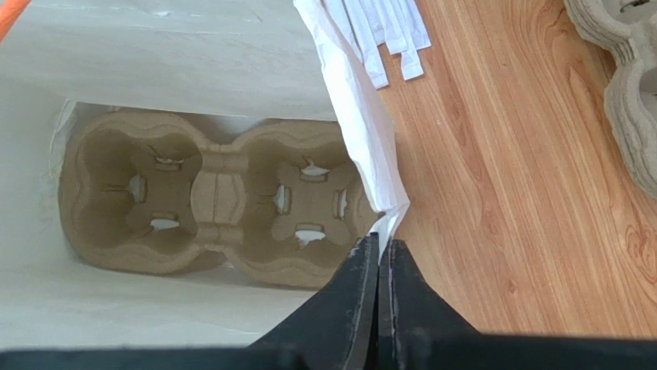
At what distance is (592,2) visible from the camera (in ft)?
1.06

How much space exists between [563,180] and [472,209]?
7.1 centimetres

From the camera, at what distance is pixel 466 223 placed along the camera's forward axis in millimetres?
398

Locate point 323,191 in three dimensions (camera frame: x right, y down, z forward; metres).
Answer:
(-0.003, 0.005, 0.394)

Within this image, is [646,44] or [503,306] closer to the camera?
[646,44]

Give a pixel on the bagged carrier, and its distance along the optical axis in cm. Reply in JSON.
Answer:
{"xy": [212, 198], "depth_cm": 37.0}

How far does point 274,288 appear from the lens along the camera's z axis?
385mm

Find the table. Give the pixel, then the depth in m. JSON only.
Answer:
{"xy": [556, 178], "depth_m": 0.392}

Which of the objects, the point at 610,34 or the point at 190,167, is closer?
the point at 610,34

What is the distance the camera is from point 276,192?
15.67 inches

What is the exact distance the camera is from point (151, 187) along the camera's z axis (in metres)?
0.41

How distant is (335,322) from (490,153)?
0.33m

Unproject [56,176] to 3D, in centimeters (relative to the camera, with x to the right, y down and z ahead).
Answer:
(-18.2, -0.5, 38.5)

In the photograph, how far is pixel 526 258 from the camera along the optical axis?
394 mm

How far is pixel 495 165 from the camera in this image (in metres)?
0.40

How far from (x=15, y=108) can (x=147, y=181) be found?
10.1 cm

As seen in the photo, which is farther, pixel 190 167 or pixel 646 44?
pixel 190 167

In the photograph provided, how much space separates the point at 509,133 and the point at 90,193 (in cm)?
29.8

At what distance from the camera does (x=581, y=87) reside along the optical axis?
1.282 feet
